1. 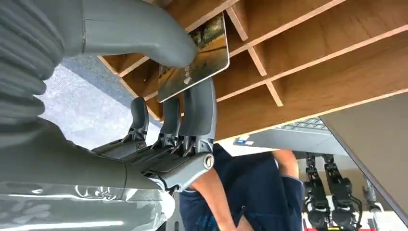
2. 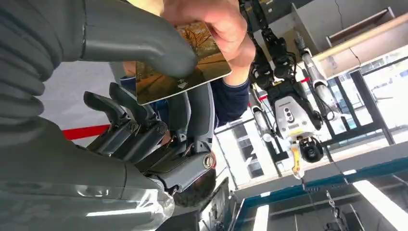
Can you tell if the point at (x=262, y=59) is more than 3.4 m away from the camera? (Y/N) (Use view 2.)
N
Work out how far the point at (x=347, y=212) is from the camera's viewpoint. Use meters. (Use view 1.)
1.6 m
